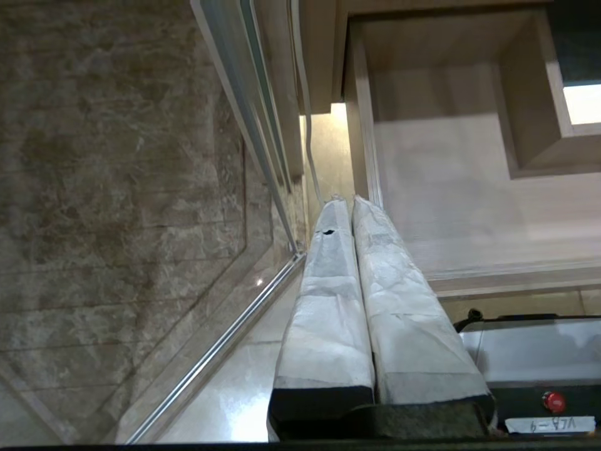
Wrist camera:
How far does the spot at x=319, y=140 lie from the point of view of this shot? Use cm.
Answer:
89.7 centimeters
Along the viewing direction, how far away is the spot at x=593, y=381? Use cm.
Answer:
54.3 centimeters
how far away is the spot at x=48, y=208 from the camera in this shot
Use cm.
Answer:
86.0 centimeters
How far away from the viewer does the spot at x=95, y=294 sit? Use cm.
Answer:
80.2 centimeters
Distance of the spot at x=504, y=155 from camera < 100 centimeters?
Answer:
Yes
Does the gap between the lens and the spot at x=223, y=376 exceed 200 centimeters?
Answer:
No
